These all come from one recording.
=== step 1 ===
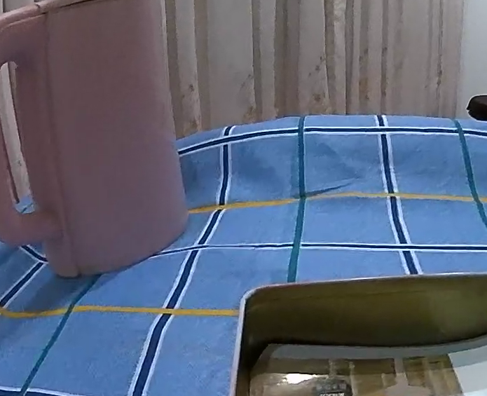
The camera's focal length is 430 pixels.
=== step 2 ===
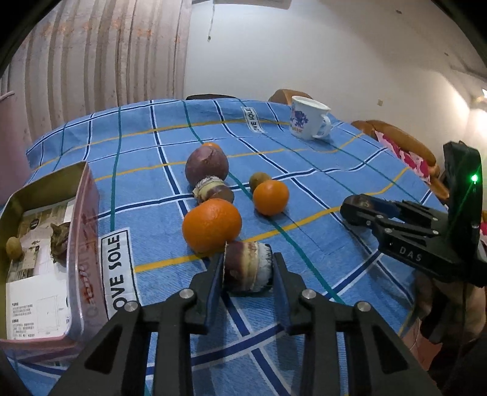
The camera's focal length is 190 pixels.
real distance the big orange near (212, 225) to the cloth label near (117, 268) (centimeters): 8.9
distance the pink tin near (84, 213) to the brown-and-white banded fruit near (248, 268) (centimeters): 14.5
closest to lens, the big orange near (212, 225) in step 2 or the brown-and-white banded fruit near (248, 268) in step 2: brown-and-white banded fruit
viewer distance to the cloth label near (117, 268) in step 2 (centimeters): 12.1
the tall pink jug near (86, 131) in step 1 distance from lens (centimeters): 30.0
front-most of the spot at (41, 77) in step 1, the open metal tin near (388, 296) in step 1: open metal tin near (388, 296) in step 1
